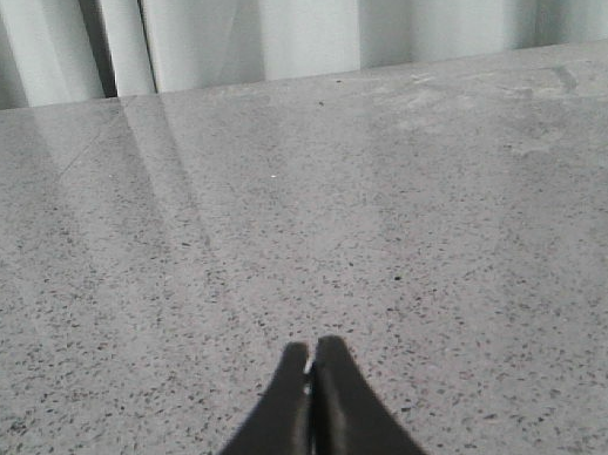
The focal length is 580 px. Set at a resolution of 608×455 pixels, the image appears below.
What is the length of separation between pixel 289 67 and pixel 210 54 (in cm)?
8.7

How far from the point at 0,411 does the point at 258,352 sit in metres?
0.102

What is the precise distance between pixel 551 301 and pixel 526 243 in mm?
49

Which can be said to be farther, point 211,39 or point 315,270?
point 211,39

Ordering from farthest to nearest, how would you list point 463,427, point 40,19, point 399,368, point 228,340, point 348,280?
point 40,19 → point 348,280 → point 228,340 → point 399,368 → point 463,427

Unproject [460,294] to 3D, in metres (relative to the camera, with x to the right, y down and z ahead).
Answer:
(0.070, 0.030, 0.258)

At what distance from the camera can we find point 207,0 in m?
0.609

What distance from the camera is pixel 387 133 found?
45.3cm

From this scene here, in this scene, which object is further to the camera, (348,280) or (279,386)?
(348,280)

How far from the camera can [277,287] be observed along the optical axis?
280 mm

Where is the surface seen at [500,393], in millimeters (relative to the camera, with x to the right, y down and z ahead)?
(70, 59, 205)

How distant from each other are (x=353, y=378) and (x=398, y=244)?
21.1 cm

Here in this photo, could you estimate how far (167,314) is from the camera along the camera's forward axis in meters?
0.271

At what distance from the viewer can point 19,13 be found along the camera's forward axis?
24.10 inches

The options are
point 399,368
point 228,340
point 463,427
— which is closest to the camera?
point 463,427

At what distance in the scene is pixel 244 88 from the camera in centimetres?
62.6

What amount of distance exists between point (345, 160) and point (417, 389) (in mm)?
231

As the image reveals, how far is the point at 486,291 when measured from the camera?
258 millimetres

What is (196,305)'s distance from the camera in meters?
0.275

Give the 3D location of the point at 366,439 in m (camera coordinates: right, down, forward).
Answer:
(0.008, 0.028, 0.077)

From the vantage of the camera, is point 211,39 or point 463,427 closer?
point 463,427

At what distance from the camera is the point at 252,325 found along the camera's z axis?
10.09 inches

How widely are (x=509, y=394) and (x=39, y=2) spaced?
0.599 m
